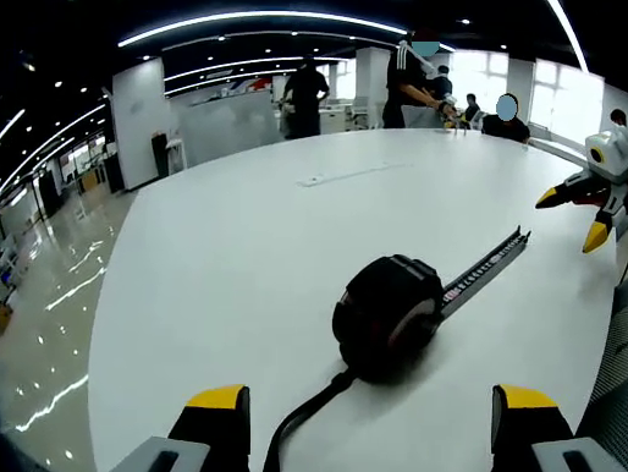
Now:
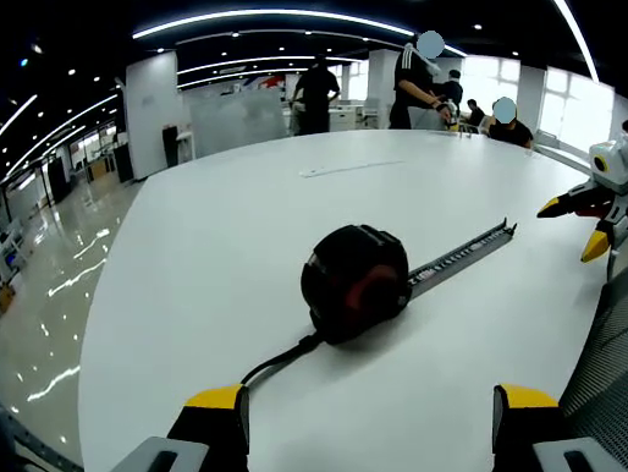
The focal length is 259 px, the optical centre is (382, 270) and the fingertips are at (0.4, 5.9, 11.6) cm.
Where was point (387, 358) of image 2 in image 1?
[425, 390]
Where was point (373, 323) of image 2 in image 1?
[407, 355]
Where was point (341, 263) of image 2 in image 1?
[378, 302]
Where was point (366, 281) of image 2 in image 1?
[406, 319]
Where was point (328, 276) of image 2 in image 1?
[365, 318]
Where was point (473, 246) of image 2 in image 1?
[492, 259]
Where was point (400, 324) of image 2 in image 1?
[432, 351]
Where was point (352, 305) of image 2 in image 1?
[392, 344]
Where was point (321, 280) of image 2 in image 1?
[357, 321]
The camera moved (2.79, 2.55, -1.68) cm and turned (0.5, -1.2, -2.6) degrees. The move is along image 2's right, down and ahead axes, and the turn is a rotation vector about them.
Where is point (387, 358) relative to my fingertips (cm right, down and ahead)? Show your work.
Match in image 1: (425, 390)
Lens distortion: small
Without the rotation = (425, 390) rotated by (-0.5, 1.2, 2.6) degrees = (425, 395)
Disparity in x = 425 − 387 = 38 px
Pixels from centre = 425 − 382 = 43 px
Depth = (focal length × move right − pixels from centre × move ahead) / disparity = (259 × 2.79 − 43 × (-1.68)) / 38 = (722.61 − (-72.24)) / 38 = 794.85 / 38 = 20.9 cm
Right of the camera ≈ 0.4 cm
Down from the camera ≈ 7.4 cm
From the fingertips = (right, down, depth) − fingertips = (0.4, 7.4, 20.9) − (0.4, 5.9, 11.6) = (0.0, 1.5, 9.3) cm
Between the fingers? no
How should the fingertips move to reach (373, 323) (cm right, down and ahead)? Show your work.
Match in image 1: (407, 355)
Lens distortion: small
Without the rotation = (407, 355) rotated by (-0.5, 1.2, 2.6) degrees = (409, 359)
Disparity in x = 409 − 373 = 36 px
Pixels from centre = 409 − 382 = 27 px
Depth = (focal length × move right − pixels from centre × move ahead) / disparity = (259 × 2.79 − 27 × (-1.68)) / 36 = (722.61 − (-45.36)) / 36 = 767.97 / 36 = 21.3 cm
Right of the camera = (x − centre x) × depth / focal length = (373 − 382) × 21.3 / 259 = -0.7 cm
Down from the camera = (y − centre y) × depth / focal length = (323 − 270) × 21.3 / 259 = 4.4 cm
From the fingertips = (right, down, depth) − fingertips = (-0.7, 4.4, 21.3) − (0.4, 5.9, 11.6) = (-1.1, -1.5, 9.7) cm
Between the fingers? no
